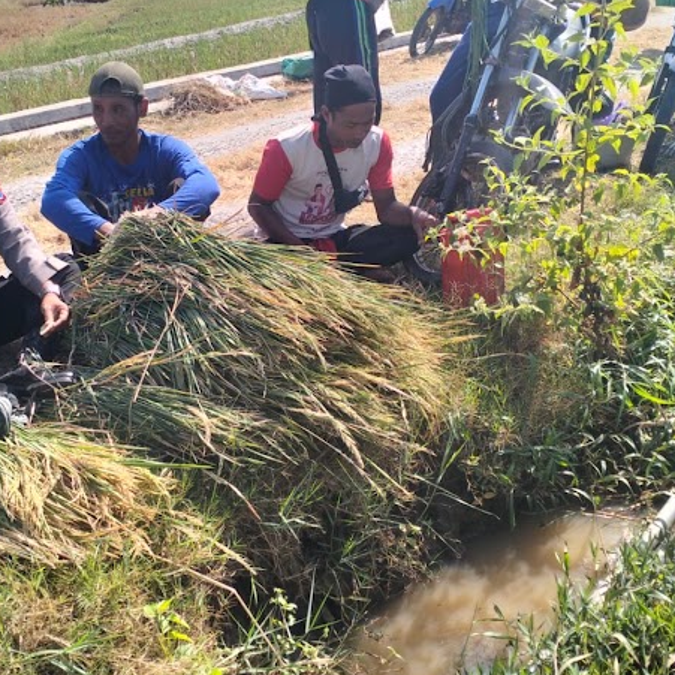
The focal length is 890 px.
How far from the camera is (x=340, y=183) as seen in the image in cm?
362

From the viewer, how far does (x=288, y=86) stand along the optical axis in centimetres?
964

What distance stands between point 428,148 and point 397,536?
9.20 feet

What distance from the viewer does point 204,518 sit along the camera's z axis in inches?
98.5

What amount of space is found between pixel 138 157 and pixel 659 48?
7.35 m

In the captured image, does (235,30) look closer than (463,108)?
No

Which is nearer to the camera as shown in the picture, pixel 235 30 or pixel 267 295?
pixel 267 295

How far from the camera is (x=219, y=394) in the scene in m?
2.67

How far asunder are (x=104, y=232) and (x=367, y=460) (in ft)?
4.56

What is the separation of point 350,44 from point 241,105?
3815 millimetres

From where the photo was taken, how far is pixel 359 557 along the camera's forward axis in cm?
271

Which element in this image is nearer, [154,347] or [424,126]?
[154,347]

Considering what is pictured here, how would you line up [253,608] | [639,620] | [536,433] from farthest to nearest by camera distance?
1. [536,433]
2. [253,608]
3. [639,620]

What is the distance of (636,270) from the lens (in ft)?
11.2

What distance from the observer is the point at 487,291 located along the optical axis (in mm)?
3485

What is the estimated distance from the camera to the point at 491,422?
3029mm

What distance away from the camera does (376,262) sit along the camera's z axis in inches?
149

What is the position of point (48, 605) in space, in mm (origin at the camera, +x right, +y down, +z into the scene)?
(-706, 654, 2140)

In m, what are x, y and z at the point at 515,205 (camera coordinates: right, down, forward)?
(0.63, -0.47, 3.22)

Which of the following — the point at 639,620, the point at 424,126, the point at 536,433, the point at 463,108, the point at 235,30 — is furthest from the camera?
the point at 235,30

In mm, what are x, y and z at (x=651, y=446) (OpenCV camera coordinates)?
(1031, 359, 3014)

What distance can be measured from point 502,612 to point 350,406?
724 millimetres

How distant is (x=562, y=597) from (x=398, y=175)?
12.7 feet
